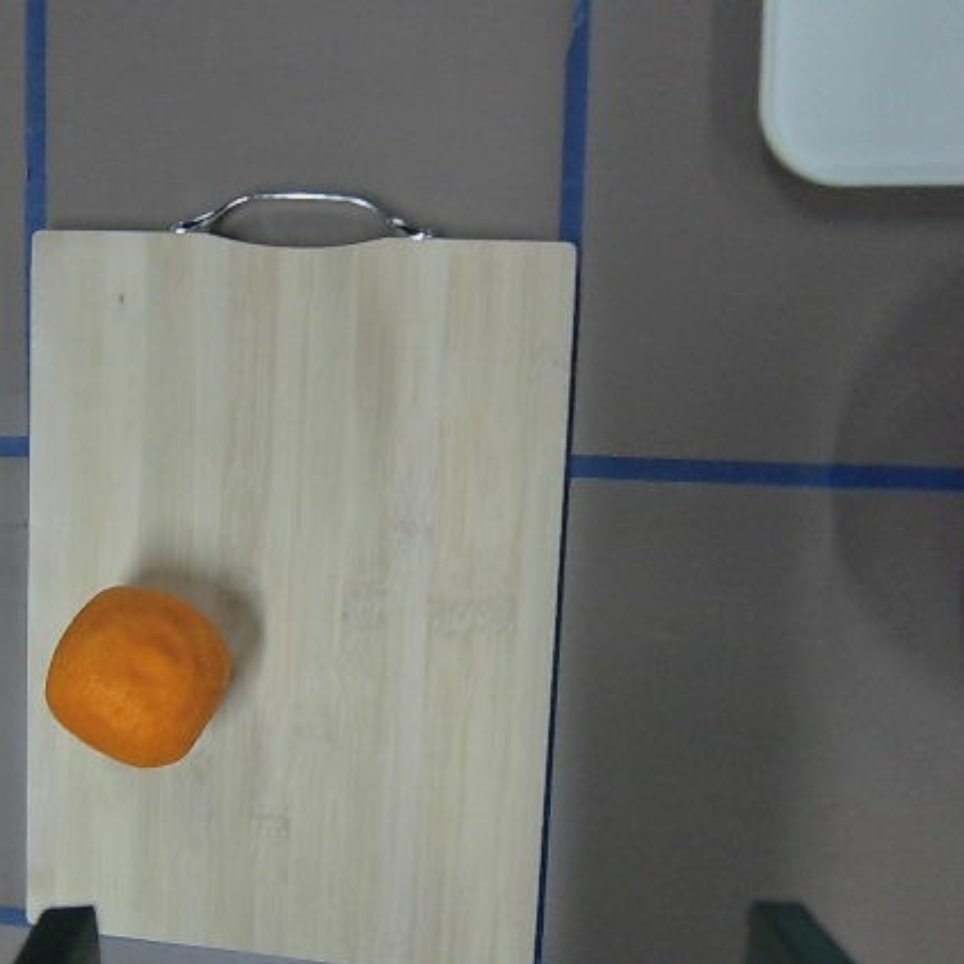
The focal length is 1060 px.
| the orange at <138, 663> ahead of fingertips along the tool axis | 26.2 cm |
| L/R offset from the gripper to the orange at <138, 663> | left by 9.1 cm |
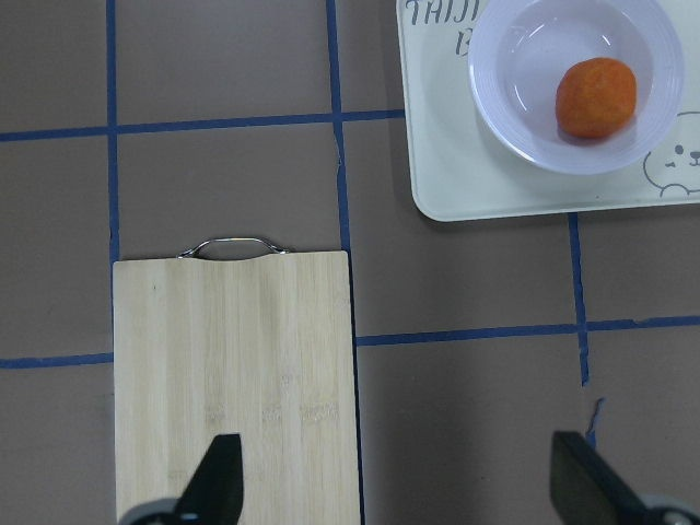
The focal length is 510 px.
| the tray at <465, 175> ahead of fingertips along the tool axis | 38.9 cm |
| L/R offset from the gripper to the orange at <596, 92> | right by 21.2 cm |
